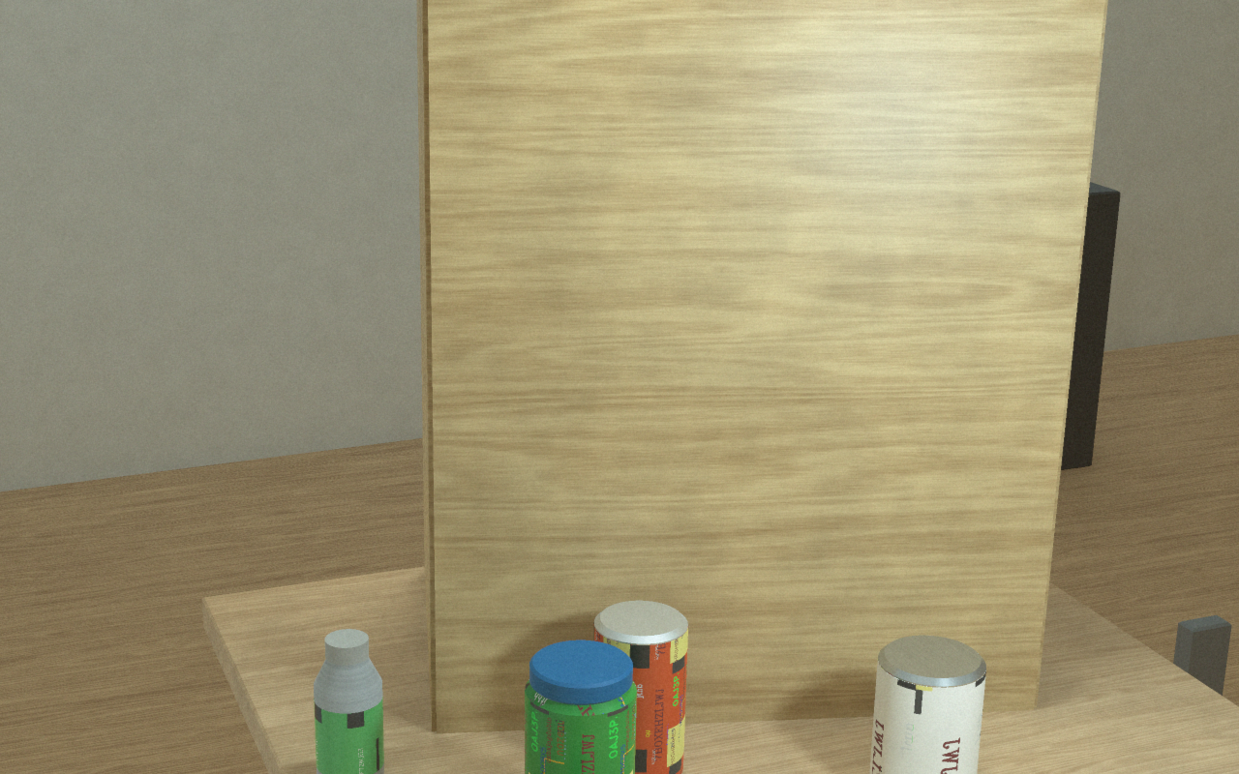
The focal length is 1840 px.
The jar @ (580, 710) and the bottle @ (348, 707) are 18 centimeters apart.
Of the bottle @ (348, 707) and the spot at (1134, 218), the one sitting further away is the spot at (1134, 218).
The camera depth at the jar @ (580, 710) is 118 centimeters.
The picture puts the can @ (652, 677) at a depth of 126 centimeters.
Comparing the spot at (1209, 70) and the spot at (596, 463), the smaller distance from the camera belongs to the spot at (596, 463).
The spot at (1134, 218) lies at a distance from the can @ (652, 677) of about 378 centimeters.
The 3D distance between the spot at (936, 629) and the spot at (1003, 69) comes to 42 centimeters.
In this image, the depth of the spot at (833, 167) is roughly 127 centimeters.
